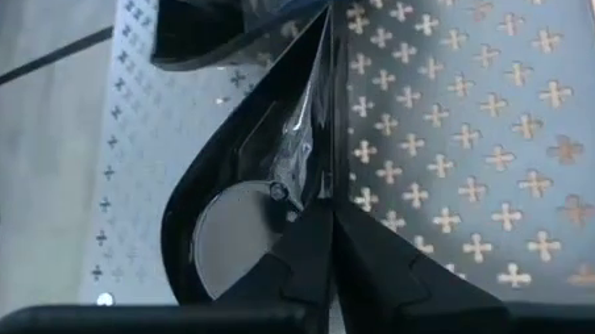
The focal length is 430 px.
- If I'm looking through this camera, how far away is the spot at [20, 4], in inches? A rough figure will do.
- The camera is 106 in from the spot at [20, 4].
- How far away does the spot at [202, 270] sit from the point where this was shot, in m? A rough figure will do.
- Estimated at 0.13 m.
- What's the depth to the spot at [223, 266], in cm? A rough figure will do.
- Somewhere near 13 cm.
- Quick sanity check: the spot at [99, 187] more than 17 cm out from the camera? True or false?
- True.
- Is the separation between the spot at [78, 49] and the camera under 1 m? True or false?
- False.
